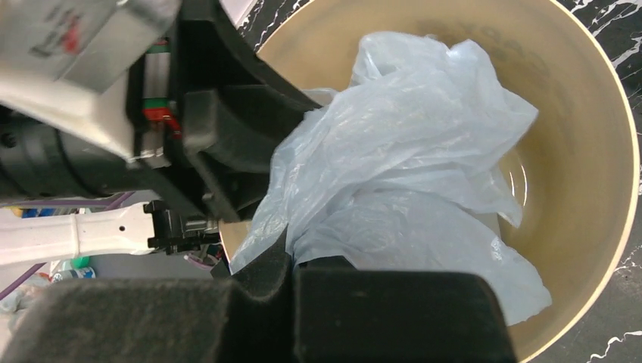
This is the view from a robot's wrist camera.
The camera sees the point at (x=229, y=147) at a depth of 12.0 centimetres.
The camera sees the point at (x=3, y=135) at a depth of 12.7 centimetres.
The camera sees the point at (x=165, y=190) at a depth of 13.6 centimetres.
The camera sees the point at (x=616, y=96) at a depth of 13.2 centimetres.
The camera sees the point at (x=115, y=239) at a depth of 40.8 centimetres.
